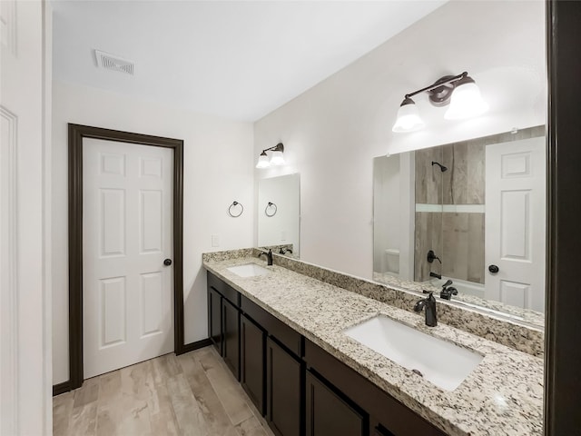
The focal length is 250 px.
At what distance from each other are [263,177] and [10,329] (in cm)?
234

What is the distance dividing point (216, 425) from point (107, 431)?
27.6 inches

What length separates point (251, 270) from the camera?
257cm

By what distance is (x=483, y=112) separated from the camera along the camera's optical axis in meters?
1.13

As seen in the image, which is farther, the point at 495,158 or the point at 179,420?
the point at 179,420

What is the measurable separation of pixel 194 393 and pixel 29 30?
2280 millimetres

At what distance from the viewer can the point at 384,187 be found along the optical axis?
156cm

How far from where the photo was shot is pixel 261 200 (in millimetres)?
2809

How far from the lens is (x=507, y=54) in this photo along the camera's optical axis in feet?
3.44

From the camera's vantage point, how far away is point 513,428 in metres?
0.64

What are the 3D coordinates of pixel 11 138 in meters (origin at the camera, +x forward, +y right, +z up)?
(0.54, -0.61, 0.17)

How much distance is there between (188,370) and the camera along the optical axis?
7.34 feet

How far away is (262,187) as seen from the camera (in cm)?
279

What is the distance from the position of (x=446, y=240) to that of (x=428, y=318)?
41 cm

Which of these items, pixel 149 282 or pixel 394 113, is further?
pixel 149 282

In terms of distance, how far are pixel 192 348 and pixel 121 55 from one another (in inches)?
102

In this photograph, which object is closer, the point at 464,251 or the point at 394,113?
the point at 464,251

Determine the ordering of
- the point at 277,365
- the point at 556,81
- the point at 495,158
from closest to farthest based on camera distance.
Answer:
the point at 556,81 < the point at 495,158 < the point at 277,365

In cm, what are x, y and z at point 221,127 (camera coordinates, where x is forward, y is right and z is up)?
(271, -76, 99)

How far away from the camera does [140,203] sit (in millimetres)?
2326

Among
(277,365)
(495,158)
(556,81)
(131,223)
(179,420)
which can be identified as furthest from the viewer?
(131,223)

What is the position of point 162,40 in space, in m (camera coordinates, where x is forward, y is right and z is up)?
(1.50, -0.78, 1.08)

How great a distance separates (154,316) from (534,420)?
2.67 meters
